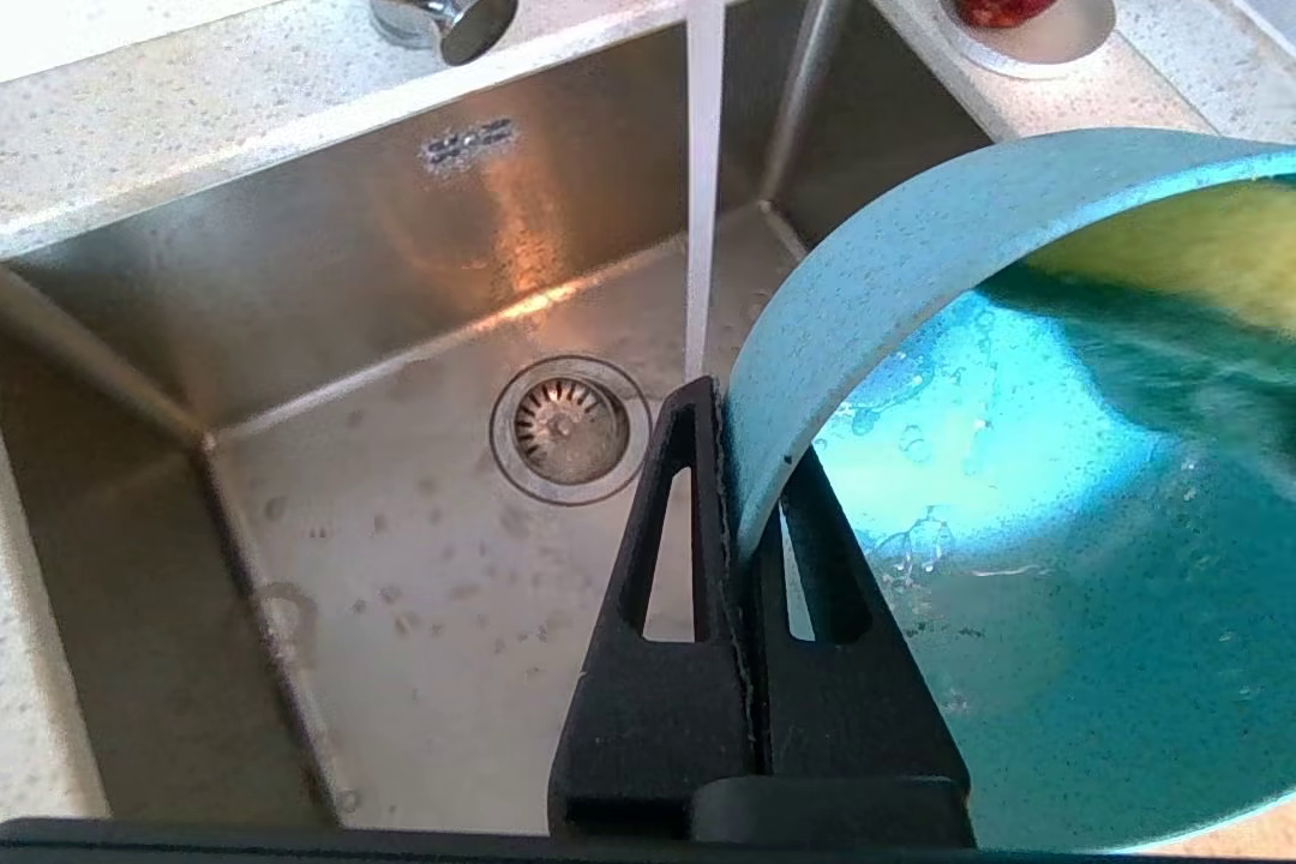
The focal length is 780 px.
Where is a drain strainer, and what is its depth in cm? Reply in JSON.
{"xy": [571, 409], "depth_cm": 59.5}
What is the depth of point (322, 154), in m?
0.403
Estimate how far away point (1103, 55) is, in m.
0.472
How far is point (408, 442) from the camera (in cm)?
56.3
